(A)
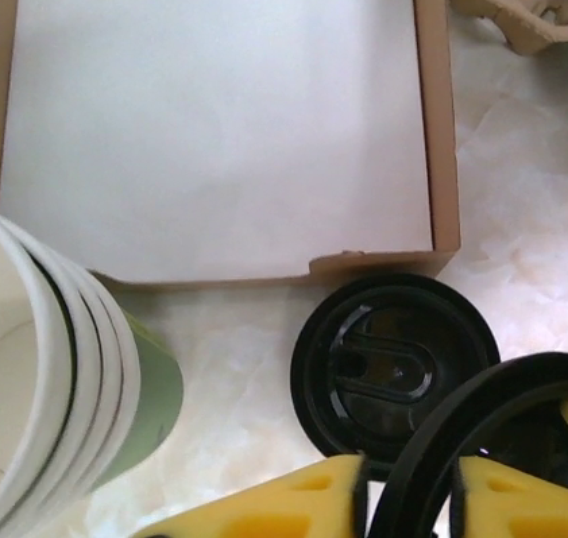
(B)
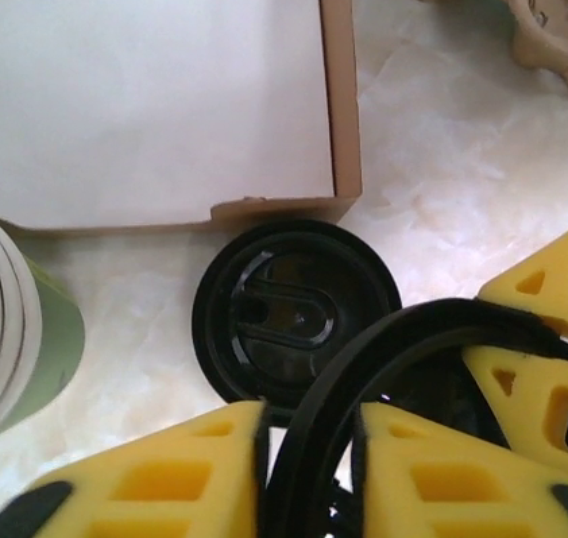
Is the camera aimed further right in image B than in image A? yes
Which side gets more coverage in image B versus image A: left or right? right
